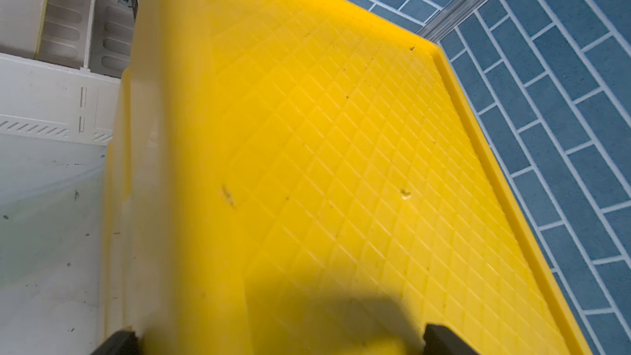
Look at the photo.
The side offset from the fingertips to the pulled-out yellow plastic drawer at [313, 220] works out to 1.1 centimeters right.
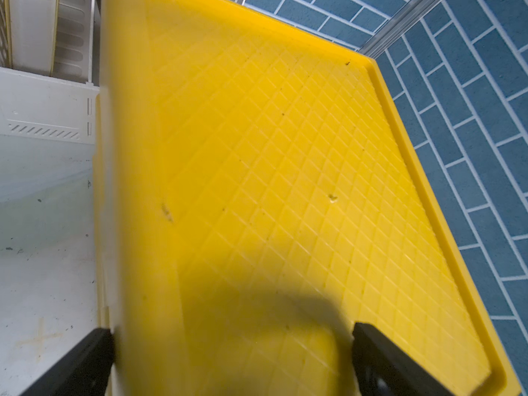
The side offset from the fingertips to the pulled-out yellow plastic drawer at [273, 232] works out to 1.5 centimeters right.
